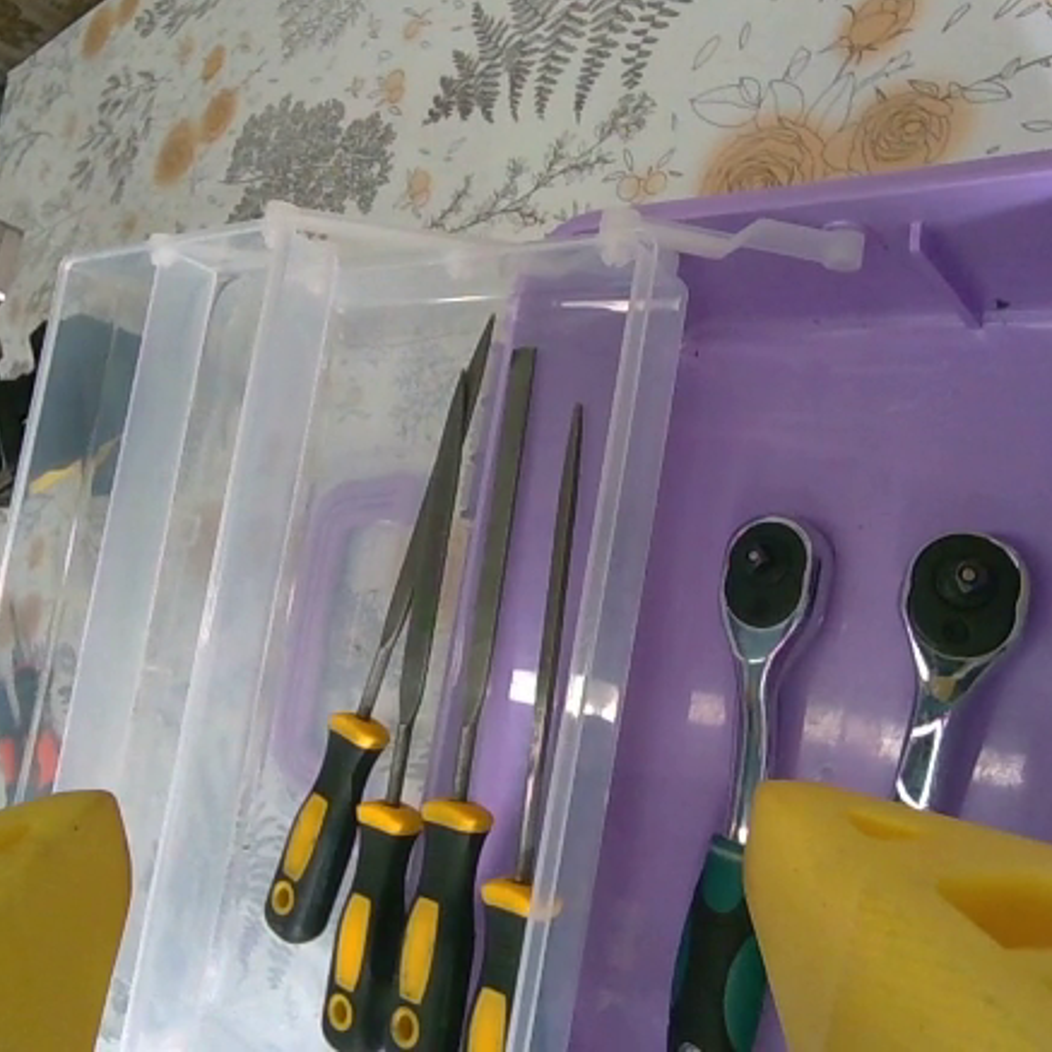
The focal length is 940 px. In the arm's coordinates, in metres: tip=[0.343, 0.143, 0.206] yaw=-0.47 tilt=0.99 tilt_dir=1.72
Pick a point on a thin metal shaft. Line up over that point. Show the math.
Thin metal shaft: at (550, 660)
Going straight down, the gripper lands at: (942, 786)
Error right in the image ~ -0.061 m
Error up in the image ~ 0.030 m
Image right, in the arm's axes = (cos(yaw), sin(yaw)) = (cos(-0.47), sin(-0.47)) = (0.892, -0.453)
Image up, in the arm's axes = (-sin(yaw), cos(yaw)) = (0.453, 0.892)
Move = error right * image right + error up * image up = -0.061 * (0.892, -0.453) + 0.030 * (0.453, 0.892) = (-0.041, 0.054) m
Goal = tip + move = (0.343, 0.143) + (-0.041, 0.054) = (0.302, 0.197) m
Distance to move = sqrt((-0.041)**2 + 0.054**2) = 0.068 m
Lined up already (within 0.02 m)? 0.068 >= 0.02, so no
